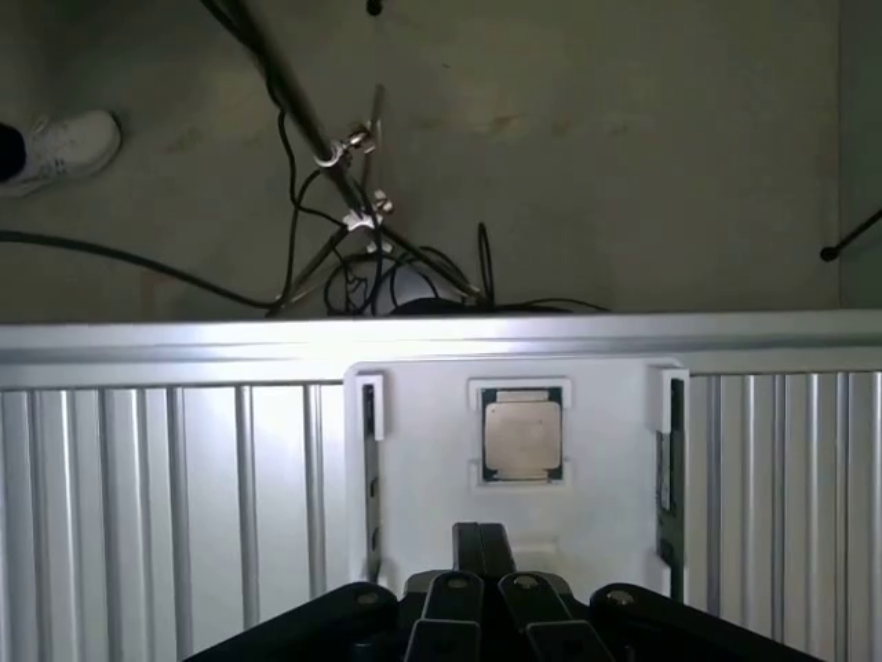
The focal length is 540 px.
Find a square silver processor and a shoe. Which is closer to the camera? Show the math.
Square silver processor: pixel (521, 421), depth ≈ 29.9 cm
Shoe: pixel (75, 148), depth ≈ 106.4 cm
Compare the depths: 29.9 < 106.4
Answer: square silver processor
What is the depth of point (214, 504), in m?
0.313
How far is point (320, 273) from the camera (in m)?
1.075
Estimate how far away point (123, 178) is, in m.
1.124
